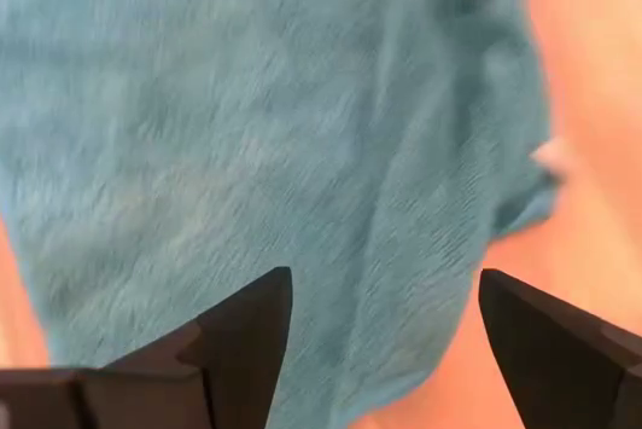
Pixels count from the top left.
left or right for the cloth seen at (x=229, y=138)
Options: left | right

left

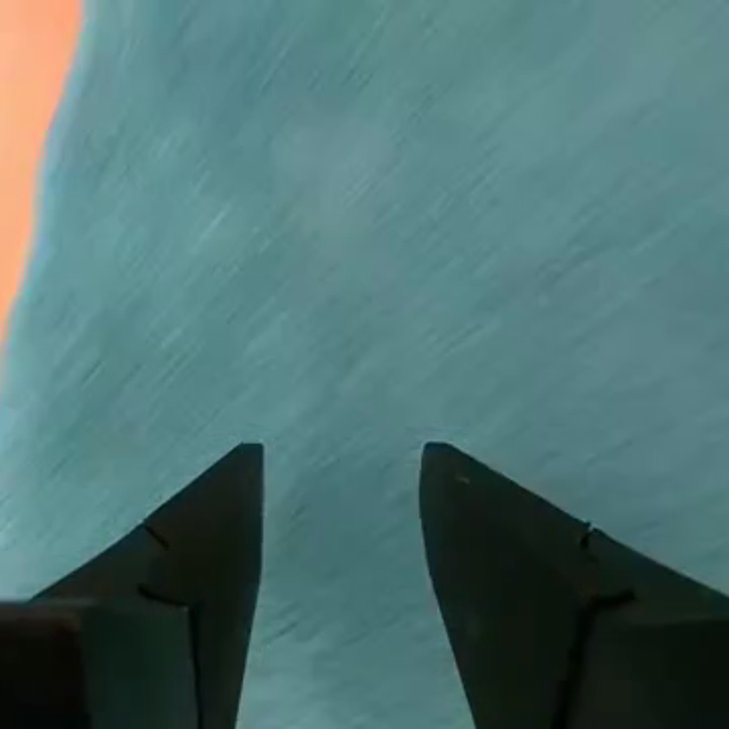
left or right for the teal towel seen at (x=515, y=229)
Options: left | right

right

